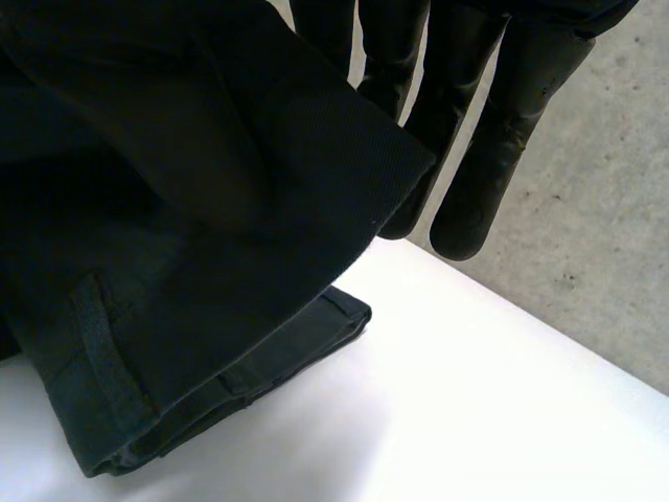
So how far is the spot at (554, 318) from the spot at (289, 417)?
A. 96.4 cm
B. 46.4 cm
B
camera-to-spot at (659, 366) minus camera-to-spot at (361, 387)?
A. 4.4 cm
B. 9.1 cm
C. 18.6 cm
C
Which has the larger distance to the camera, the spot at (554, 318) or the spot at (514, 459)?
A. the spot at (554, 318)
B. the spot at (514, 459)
A
